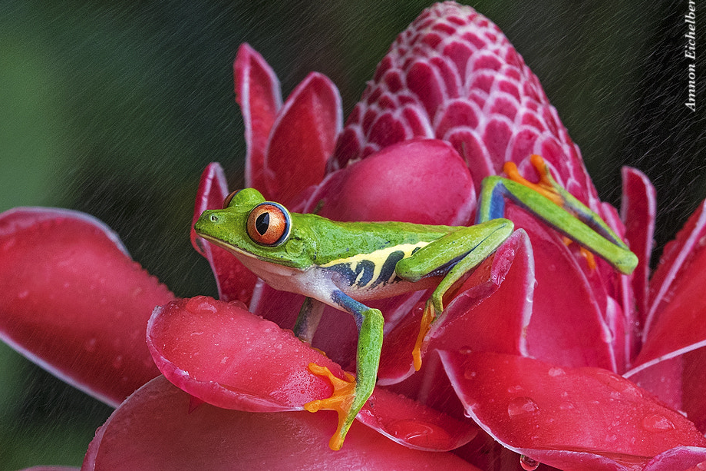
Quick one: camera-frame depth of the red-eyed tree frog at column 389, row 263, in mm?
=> 155mm
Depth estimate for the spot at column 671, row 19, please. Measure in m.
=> 0.229m
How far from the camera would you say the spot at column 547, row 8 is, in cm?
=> 22.7cm
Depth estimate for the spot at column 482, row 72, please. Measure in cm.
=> 17.9cm
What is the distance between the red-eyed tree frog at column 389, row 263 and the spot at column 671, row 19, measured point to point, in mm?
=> 126mm
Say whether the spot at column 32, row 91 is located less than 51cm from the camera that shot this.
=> yes
